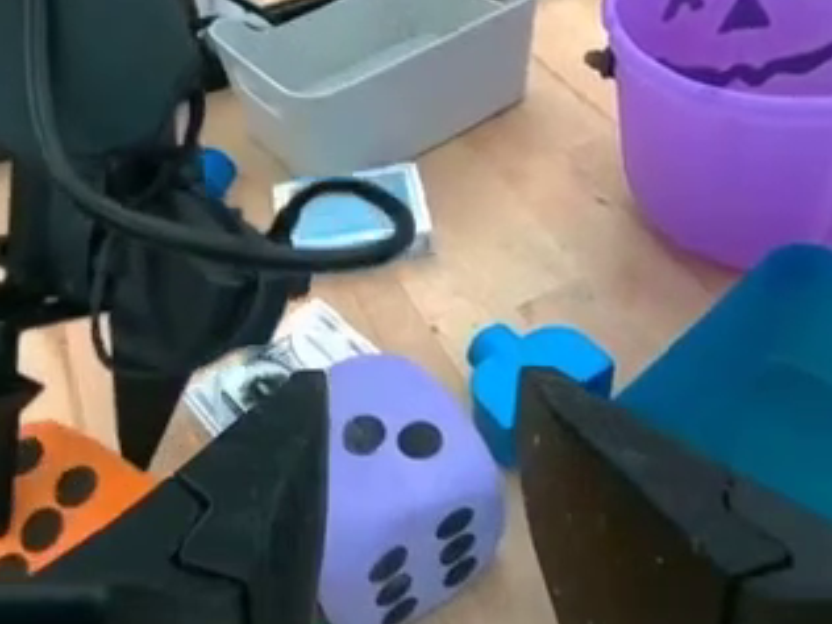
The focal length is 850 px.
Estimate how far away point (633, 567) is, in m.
0.072
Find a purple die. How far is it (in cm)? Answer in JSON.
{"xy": [417, 509], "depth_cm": 29.7}
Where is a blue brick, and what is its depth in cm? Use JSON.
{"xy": [551, 346], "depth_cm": 39.7}
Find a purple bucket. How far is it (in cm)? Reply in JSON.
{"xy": [814, 14], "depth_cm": 48.0}
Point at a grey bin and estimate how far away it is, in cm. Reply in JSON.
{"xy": [364, 80], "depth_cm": 49.8}
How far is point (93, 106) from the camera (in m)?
0.219
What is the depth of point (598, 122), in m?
0.567
